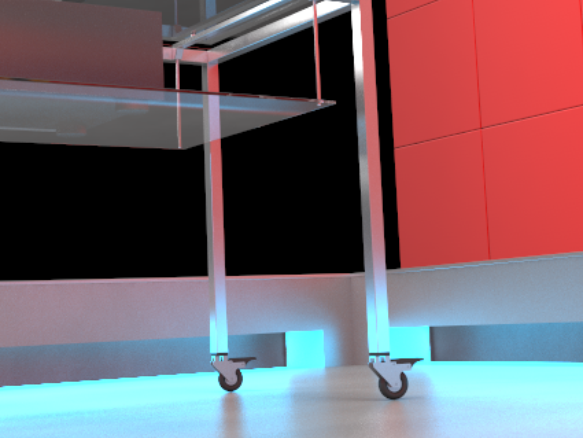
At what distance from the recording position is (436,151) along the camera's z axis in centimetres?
436

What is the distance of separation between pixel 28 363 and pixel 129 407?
110cm

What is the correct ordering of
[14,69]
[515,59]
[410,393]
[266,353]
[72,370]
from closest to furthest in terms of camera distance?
[14,69] < [410,393] < [72,370] < [266,353] < [515,59]

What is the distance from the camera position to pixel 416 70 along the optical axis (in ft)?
14.6

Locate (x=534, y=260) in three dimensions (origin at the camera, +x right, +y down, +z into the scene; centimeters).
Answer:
(56, 9, 281)

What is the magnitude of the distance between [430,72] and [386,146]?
34 centimetres

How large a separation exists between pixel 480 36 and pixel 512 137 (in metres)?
0.39

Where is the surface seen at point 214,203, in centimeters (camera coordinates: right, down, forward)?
(-15, -3, 241)

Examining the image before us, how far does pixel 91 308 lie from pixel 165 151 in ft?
3.73

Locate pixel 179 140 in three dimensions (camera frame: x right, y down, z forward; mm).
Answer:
(-211, -148, 2287)

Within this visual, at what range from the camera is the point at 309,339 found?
11.2 ft

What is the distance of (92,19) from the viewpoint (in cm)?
190

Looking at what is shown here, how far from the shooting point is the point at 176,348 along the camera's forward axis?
334cm

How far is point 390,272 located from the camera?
327 cm

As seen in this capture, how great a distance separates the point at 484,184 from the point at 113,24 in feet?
7.96

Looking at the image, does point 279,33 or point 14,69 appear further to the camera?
point 279,33

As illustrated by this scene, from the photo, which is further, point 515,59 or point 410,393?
point 515,59

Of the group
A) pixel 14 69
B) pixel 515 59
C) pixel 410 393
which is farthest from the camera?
pixel 515 59

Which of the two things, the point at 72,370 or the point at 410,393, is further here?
the point at 72,370

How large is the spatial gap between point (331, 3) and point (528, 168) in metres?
2.04

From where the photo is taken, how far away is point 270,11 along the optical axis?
2.18 metres

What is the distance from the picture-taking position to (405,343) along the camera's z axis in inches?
133

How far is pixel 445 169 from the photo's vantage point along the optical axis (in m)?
4.32
